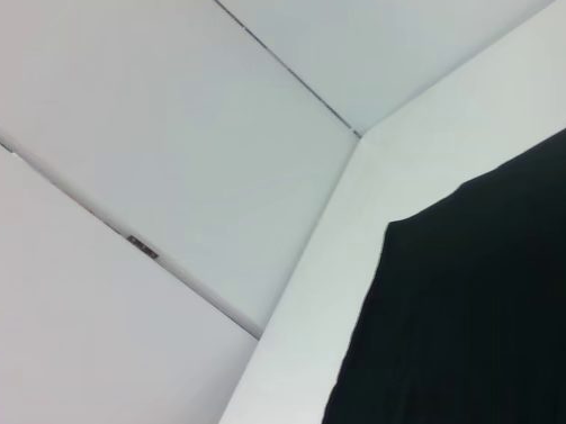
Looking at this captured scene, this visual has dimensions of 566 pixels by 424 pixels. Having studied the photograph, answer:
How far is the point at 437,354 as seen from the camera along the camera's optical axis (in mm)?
545

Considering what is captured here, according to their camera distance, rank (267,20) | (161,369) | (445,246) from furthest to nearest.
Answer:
(267,20) → (161,369) → (445,246)

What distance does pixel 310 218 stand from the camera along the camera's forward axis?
101.1cm

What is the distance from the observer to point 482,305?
1.765 ft

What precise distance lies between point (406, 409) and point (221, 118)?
0.555 meters

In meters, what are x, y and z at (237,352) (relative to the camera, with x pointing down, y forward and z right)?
(0.181, 0.884, -0.058)

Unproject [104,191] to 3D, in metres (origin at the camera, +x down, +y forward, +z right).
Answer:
(-0.025, 0.840, -0.216)

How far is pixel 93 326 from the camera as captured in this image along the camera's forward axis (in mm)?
792

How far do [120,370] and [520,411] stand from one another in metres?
0.500

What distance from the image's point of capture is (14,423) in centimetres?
72.3

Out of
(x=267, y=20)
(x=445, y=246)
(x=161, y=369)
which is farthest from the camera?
(x=267, y=20)

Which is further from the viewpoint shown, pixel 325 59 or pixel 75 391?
pixel 325 59

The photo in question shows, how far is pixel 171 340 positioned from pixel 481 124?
0.451m

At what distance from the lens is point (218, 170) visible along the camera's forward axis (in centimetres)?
94.1

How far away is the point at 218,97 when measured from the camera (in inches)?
38.39

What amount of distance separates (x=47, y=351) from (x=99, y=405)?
8.3 cm

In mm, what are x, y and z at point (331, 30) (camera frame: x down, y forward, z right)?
(-264, 990, 71)

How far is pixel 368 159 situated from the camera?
1.035 meters

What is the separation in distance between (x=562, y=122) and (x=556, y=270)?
0.203m

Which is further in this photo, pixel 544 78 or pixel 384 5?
pixel 384 5

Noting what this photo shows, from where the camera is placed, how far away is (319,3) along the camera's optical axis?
96.3 centimetres

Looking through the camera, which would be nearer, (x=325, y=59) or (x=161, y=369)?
(x=161, y=369)

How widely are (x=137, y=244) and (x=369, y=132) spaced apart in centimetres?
45.6
